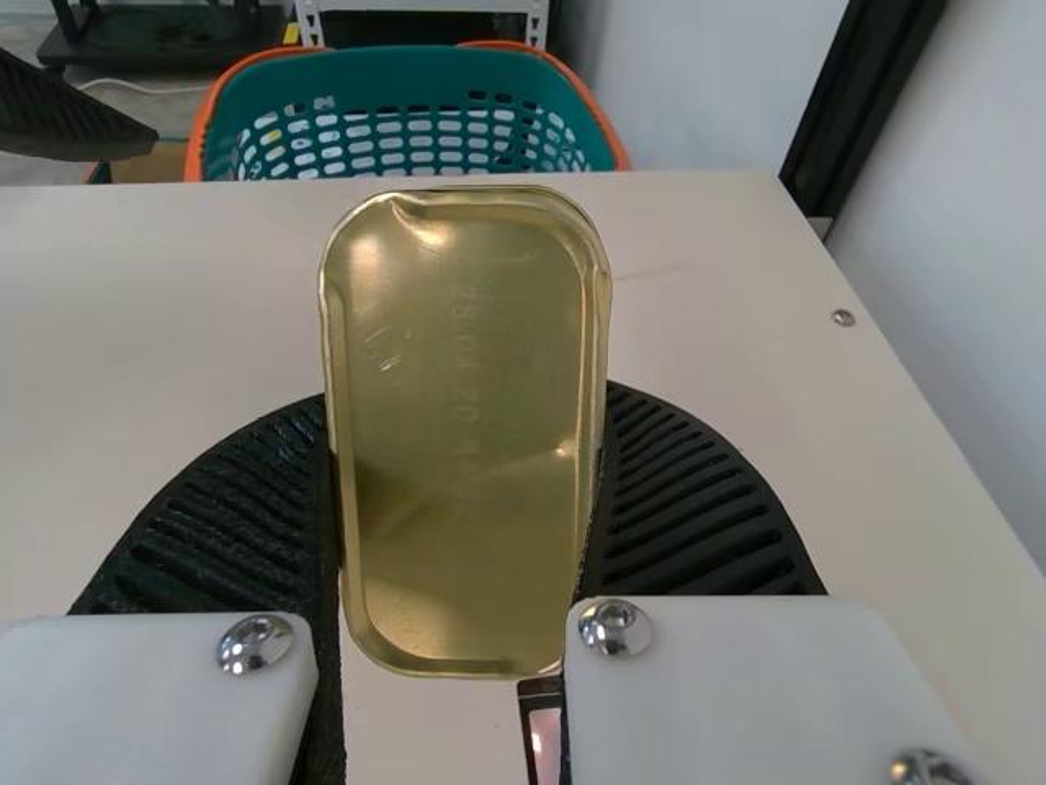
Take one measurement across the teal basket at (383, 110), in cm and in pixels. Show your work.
True span ~ 35.6 cm
Endpoints: (211, 116), (589, 106)
Span in pixels = sqrt((589 - 211)**2 + (116 - 106)**2) = 378 px
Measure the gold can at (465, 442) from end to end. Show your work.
True span ~ 8.2 cm
Endpoints: (465, 187), (465, 676)
Span in pixels = 676 - 187 = 489 px
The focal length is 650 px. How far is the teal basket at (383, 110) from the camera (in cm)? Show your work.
Depth = focal length * true span / span in pixels = 650 * 35.6 / 378 = 61.2 cm
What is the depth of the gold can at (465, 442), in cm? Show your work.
Depth = focal length * true span / span in pixels = 650 * 8.2 / 489 = 10.9 cm
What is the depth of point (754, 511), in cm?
8.7
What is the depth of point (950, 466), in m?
0.348
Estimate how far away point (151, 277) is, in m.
0.402
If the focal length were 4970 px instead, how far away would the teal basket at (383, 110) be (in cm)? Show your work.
Depth = focal length * true span / span in pixels = 4970 * 35.6 / 378 = 468.1 cm
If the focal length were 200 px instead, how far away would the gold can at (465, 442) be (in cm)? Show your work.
Depth = focal length * true span / span in pixels = 200 * 8.2 / 489 = 3.4 cm
